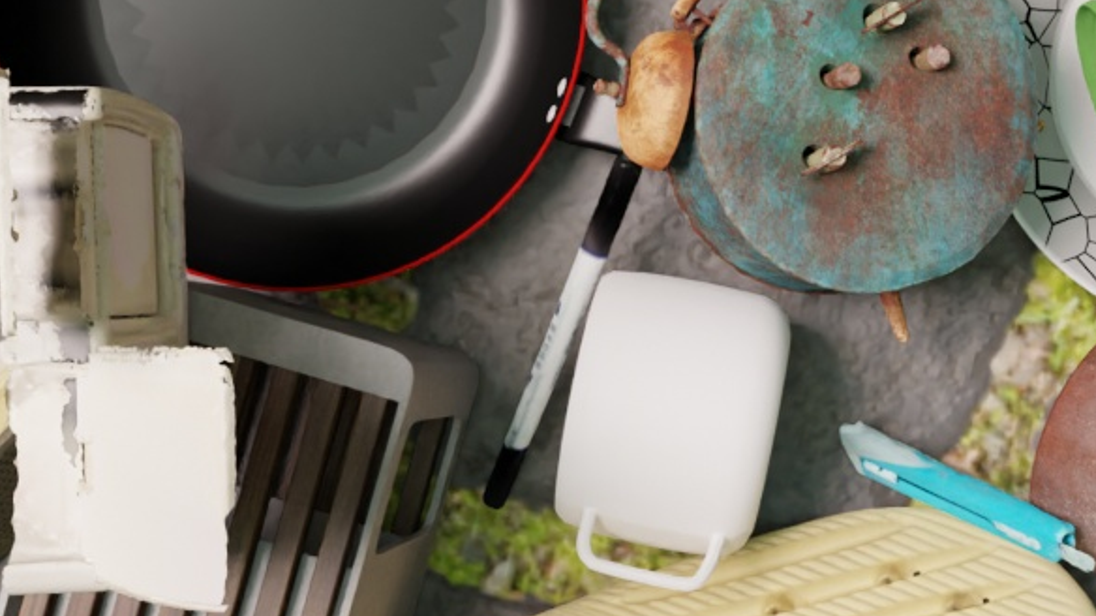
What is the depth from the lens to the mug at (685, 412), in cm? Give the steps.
Opposite edges: (697, 282), (637, 583)
Physical size across the line of sight ≈ 10.7 cm
Size in the image = √((697 - 637)² + (583 - 282)²) = 307 px
Focal length ≈ 1720 px
Depth = focal length · physical size / size in the image = 1720 · 10.7 / 307 = 59.9 cm
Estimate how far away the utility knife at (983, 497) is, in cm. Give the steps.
Opposite edges: (840, 438), (1093, 560)
Physical size across the line of sight ≈ 9.7 cm
Size in the image = √((1093 - 840)² + (560 - 438)²) = 281 px
Depth = focal length · physical size / size in the image = 1720 · 9.7 / 281 = 59.4 cm
